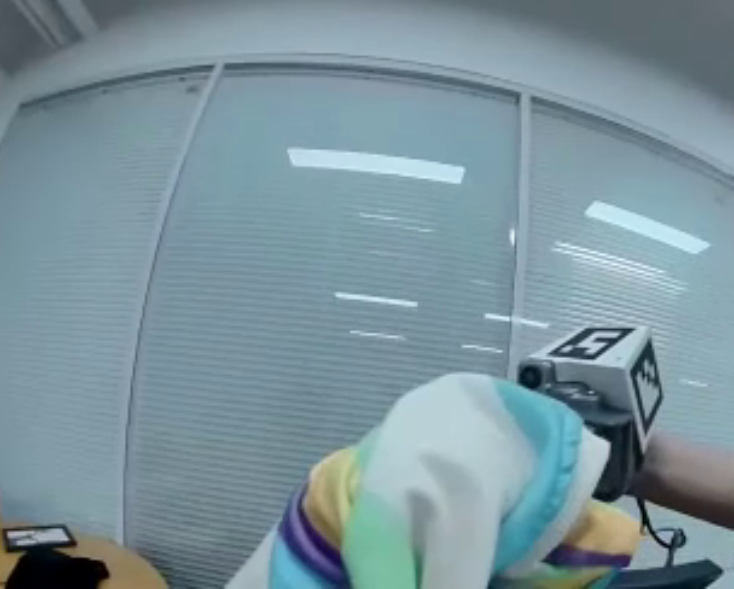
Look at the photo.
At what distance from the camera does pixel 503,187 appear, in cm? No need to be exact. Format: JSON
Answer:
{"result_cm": 113}
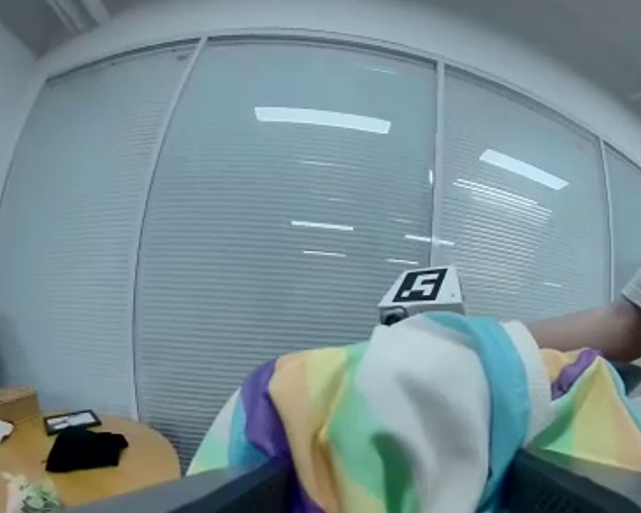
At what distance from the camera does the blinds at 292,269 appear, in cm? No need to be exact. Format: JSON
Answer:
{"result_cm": 93}
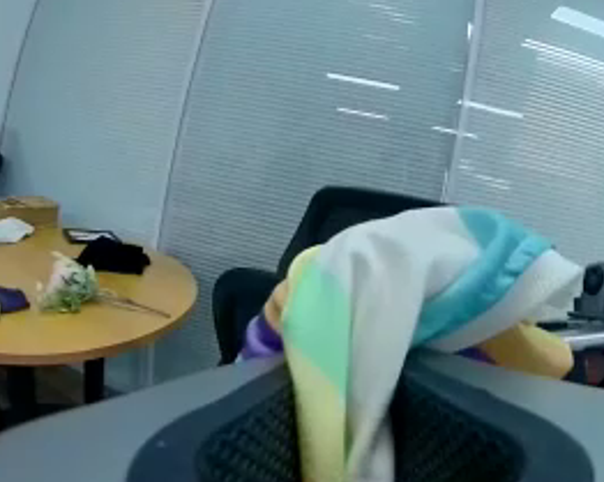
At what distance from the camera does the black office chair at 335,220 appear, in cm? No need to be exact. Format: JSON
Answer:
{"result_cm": 50}
